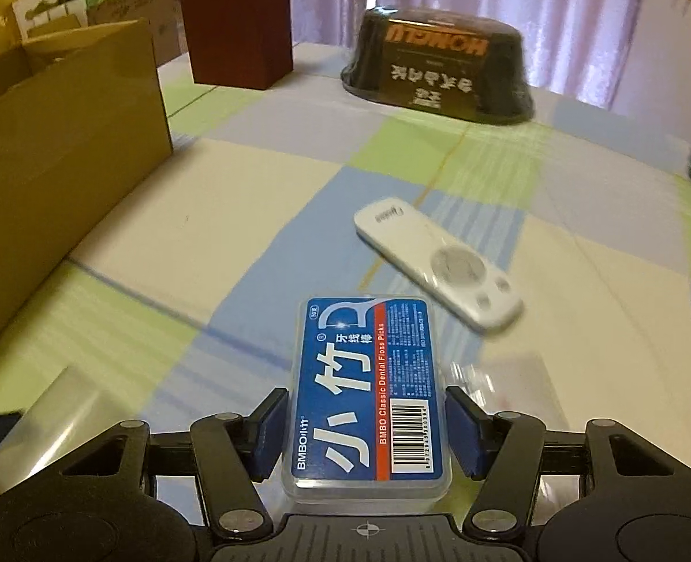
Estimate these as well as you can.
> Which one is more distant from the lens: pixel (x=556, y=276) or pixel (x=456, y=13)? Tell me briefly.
That would be pixel (x=456, y=13).
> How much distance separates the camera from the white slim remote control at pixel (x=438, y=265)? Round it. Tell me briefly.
About 9 inches from the camera.
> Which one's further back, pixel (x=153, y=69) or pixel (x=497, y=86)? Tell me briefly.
pixel (x=497, y=86)
